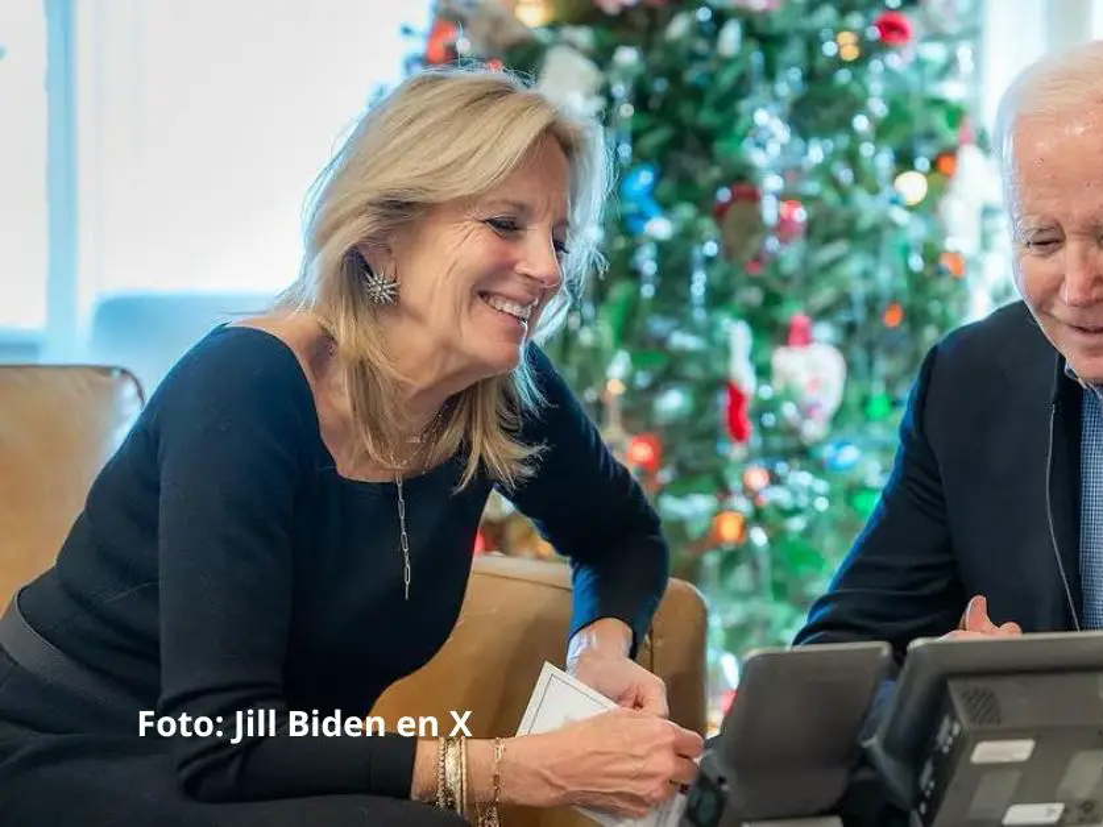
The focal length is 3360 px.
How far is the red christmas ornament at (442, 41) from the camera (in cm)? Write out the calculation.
Endpoints: (440, 17), (440, 65)
Actual size ≈ 4.8 cm
Size in pixels = 65 - 17 = 48 px
Distance from the camera = focal length × actual size / size in pixels = 3360 × 4.8 / 48 = 336.0 cm
